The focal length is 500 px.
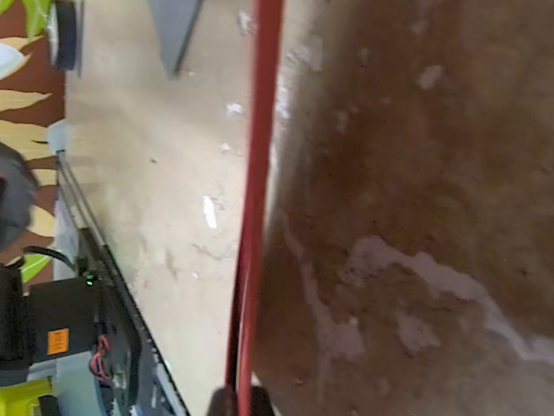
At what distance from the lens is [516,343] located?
130mm

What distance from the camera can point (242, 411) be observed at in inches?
3.60

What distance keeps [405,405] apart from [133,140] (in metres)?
0.285

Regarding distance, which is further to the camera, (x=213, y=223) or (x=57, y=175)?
(x=57, y=175)

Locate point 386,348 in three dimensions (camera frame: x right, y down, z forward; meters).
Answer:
(0.033, 0.039, 0.169)

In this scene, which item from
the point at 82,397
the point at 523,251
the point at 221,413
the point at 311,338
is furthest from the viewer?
the point at 82,397

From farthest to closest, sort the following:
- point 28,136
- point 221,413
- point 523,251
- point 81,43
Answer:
point 28,136 → point 81,43 → point 523,251 → point 221,413

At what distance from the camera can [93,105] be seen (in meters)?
0.490

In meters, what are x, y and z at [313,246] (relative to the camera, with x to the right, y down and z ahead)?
(0.013, 0.012, 0.195)

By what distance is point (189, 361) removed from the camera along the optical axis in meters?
0.318

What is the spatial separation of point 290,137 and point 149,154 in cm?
17.8

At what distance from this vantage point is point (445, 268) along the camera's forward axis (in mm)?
145

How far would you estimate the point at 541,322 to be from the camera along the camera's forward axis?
0.407 feet

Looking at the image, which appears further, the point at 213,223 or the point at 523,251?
the point at 213,223

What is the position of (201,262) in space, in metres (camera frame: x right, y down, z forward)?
(-0.043, 0.027, 0.287)

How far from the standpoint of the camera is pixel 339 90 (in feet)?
0.563

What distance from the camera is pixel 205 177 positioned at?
0.271 metres

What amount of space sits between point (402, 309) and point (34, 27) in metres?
0.633

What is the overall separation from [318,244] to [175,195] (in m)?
0.145

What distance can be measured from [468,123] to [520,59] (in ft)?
0.065

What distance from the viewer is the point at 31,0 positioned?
1.981 ft

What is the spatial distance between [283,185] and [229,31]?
7.8cm

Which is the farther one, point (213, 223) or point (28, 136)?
point (28, 136)
